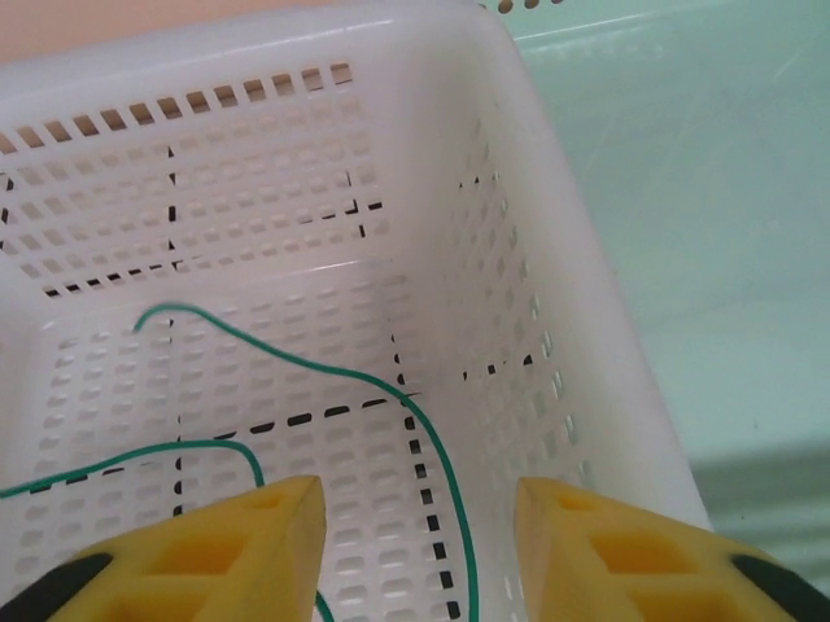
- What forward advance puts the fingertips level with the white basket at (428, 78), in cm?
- I'd say 12.3 cm.
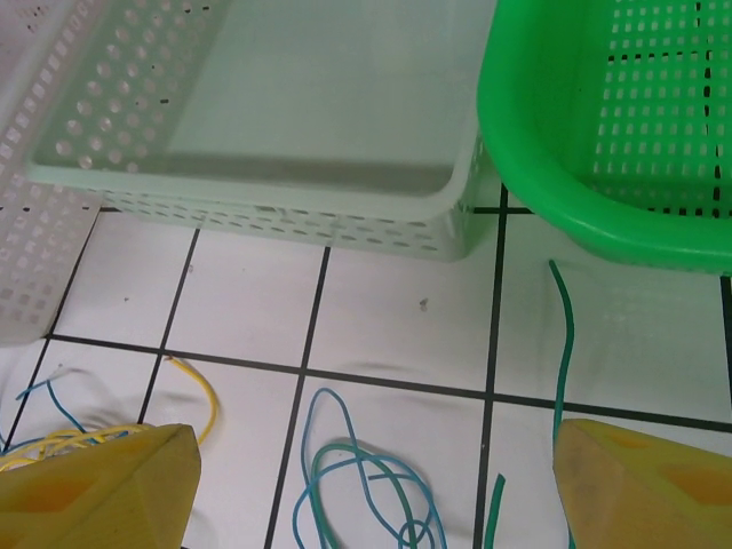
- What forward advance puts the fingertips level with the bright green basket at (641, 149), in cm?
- I'd say 17.1 cm.
